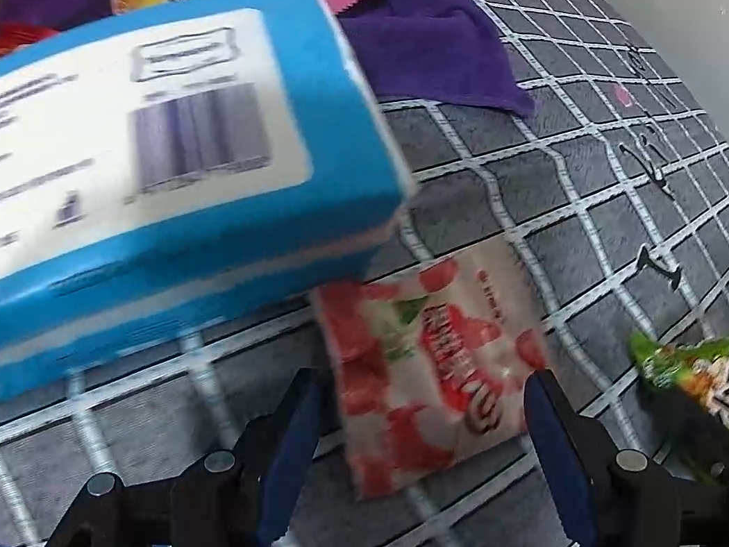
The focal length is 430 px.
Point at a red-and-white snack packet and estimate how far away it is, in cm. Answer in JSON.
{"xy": [435, 352], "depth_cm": 12.8}
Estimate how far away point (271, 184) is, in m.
0.08
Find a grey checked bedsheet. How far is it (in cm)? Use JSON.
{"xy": [632, 217], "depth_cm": 20.5}
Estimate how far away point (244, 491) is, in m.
0.07
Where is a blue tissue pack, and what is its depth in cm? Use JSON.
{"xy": [146, 176], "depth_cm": 7.3}
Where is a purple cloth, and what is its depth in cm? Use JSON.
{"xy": [420, 39], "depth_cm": 16.3}
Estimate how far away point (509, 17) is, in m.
0.25
